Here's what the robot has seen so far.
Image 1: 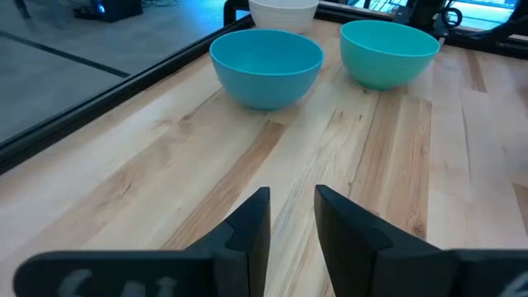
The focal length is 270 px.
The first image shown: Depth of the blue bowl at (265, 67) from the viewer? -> roughly 42.0cm
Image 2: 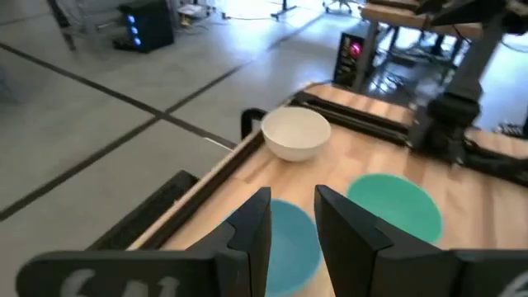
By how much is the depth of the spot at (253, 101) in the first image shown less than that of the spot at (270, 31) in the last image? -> 343.5cm
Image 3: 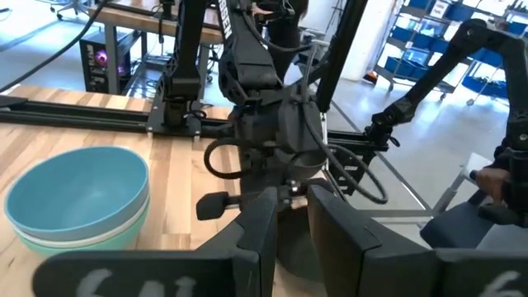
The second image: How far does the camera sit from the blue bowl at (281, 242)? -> roughly 42.4cm
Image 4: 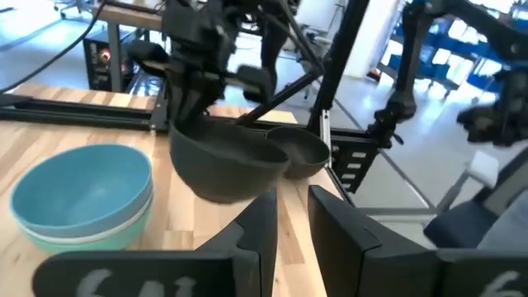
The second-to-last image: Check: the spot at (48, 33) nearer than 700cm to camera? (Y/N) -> Y
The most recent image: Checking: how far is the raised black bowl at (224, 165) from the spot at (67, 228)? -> roughly 17.8cm
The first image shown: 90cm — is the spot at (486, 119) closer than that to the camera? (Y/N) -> Y
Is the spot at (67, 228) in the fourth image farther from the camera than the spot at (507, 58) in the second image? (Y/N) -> N
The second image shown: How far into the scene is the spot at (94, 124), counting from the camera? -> roughly 209.8cm
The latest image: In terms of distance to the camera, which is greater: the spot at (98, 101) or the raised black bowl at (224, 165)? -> the spot at (98, 101)
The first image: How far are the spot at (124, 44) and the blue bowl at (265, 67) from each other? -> roughly 266.7cm
